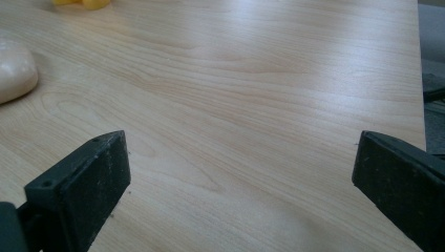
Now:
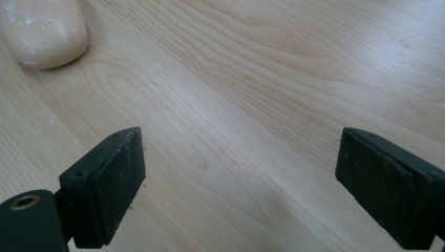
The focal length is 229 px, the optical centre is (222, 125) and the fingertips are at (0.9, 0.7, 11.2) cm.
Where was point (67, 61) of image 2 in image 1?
[15, 95]
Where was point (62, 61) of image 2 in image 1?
[9, 95]
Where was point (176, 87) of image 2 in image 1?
[125, 100]
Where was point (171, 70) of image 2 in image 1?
[119, 89]
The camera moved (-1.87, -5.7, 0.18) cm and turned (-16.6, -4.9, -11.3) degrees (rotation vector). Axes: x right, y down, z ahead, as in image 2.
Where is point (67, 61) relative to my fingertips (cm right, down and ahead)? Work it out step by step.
In image 1: (15, 95)
Lens distortion: small
Without the rotation = (15, 95) rotated by (16.6, 4.9, 11.3) degrees = (45, -13)
Disparity in y = -13 - 61 = -74 px
Pixels from centre = -13 - 125 = -138 px
Depth = (focal length × move down - pixels from centre × move ahead) / disparity = (229 × (-5.7) - (-138) × 0.18) / (-74) = (-1305.3 - (-24.84)) / (-74) = -1280.46 / (-74) = 17.3 cm
Right of the camera = (x - centre x) × depth / focal length = (67 - 222) × 17.3 / 229 = -11.7 cm
Down from the camera = (y - centre y) × depth / focal length = (61 - 125) × 17.3 / 229 = -4.8 cm
From the fingertips = (right, down, depth) - fingertips = (-11.7, -4.8, 17.3) - (0.9, 0.7, 11.2) = (-12.6, -5.5, 6.1) cm
Would closing now pinch that exact spot? no
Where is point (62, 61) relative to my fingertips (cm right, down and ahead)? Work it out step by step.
In image 1: (9, 95)
Lens distortion: small
Without the rotation = (9, 95) rotated by (16.6, 4.9, 11.3) degrees = (39, -14)
Disparity in y = -14 - 61 = -75 px
Pixels from centre = -14 - 125 = -139 px
Depth = (focal length × move down - pixels from centre × move ahead) / disparity = (229 × (-5.7) - (-139) × 0.18) / (-75) = (-1305.3 - (-25.02)) / (-75) = -1280.28 / (-75) = 17.1 cm
Right of the camera ≈ -12.1 cm
Down from the camera ≈ -4.9 cm
From the fingertips = (right, down, depth) - fingertips = (-12.1, -4.9, 17.1) - (0.9, 0.7, 11.2) = (-13.0, -5.6, 5.9) cm
Would closing now pinch that exact spot? no
